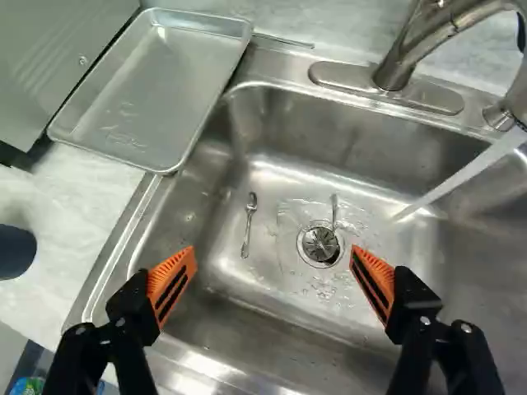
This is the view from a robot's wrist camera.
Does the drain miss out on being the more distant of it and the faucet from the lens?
no
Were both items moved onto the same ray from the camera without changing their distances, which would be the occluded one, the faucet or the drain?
the drain
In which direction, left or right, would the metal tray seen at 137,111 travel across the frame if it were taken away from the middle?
left
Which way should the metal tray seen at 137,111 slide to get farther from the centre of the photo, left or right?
left
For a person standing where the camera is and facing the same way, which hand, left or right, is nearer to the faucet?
right
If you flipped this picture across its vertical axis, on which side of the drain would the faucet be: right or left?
left
